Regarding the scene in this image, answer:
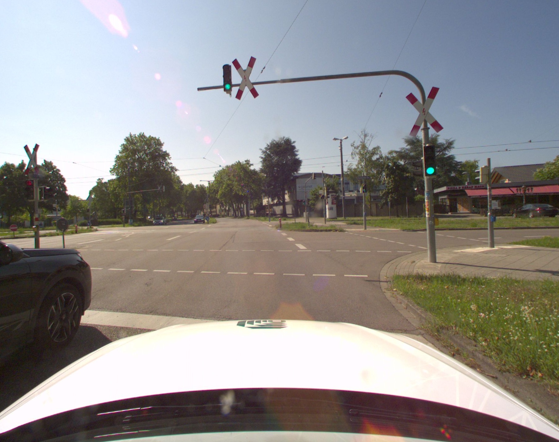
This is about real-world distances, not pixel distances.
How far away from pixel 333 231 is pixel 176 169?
2014 inches

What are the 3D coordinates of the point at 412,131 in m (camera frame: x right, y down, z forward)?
(3.69, -2.49, 8.59)

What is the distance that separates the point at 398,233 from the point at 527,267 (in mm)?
9369

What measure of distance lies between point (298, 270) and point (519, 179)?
170 ft

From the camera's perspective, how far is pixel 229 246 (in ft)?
42.5

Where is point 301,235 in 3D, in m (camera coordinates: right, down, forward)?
(1.22, 0.80, 17.32)

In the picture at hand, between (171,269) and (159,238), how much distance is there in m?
11.5

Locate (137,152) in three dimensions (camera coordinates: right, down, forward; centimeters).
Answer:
(-2770, -1304, 5581)

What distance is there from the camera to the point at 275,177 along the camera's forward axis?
6793 centimetres

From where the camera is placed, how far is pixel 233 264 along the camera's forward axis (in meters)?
8.56

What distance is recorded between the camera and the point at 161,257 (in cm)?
1003

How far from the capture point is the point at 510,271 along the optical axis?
23.6 feet

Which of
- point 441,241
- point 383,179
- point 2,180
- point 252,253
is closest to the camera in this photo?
point 252,253

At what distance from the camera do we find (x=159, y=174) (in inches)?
2372

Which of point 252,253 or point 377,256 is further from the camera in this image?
point 252,253

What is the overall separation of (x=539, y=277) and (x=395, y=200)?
129 ft

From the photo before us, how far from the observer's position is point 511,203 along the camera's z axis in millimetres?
41825

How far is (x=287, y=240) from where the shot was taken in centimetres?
1471

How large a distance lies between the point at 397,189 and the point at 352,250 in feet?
114

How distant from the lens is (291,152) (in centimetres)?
6595

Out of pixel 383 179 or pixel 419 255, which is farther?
pixel 383 179

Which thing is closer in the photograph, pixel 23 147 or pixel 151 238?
pixel 23 147

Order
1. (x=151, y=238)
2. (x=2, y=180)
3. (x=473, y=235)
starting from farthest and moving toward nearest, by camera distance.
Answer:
(x=2, y=180) > (x=151, y=238) > (x=473, y=235)
